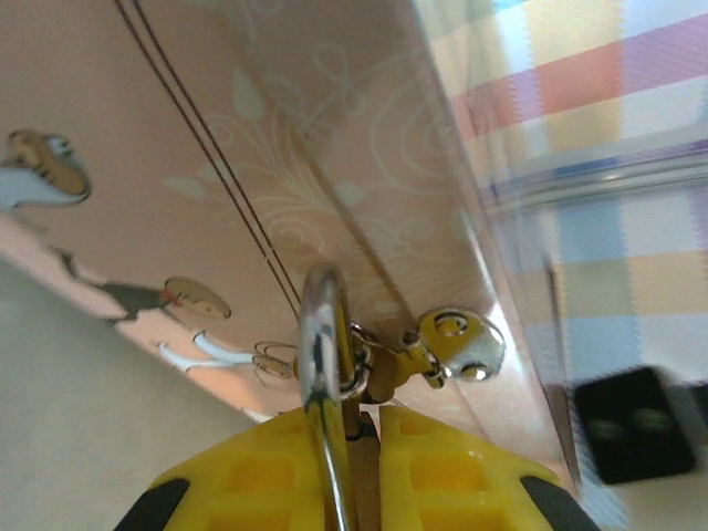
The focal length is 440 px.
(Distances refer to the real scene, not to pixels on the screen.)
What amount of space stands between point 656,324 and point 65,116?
2.289ft

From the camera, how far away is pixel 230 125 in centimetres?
5.9

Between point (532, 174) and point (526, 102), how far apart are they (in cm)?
16.3

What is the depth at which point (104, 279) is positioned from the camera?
0.308ft

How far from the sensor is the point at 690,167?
60.6 cm

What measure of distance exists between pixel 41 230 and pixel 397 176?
0.069 m

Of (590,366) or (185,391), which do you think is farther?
(590,366)

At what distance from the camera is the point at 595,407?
0.597 ft

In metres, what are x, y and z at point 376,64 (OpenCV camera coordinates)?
(0.003, -0.024, 0.052)

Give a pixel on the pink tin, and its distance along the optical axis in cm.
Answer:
(277,166), 6.3 cm

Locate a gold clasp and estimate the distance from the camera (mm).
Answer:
[460, 341], 83 mm

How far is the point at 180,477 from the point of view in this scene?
64mm

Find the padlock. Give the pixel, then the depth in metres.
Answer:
(320,354), 0.061 metres

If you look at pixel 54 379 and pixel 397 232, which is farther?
pixel 54 379

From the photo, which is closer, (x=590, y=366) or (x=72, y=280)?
(x=72, y=280)

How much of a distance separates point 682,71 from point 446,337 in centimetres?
59.0

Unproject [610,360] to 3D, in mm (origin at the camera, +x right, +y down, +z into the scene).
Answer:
(360, 128, 590)

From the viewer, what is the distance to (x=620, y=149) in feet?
2.024

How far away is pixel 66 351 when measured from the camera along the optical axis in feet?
0.330

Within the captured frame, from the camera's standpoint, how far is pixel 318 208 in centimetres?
6.7
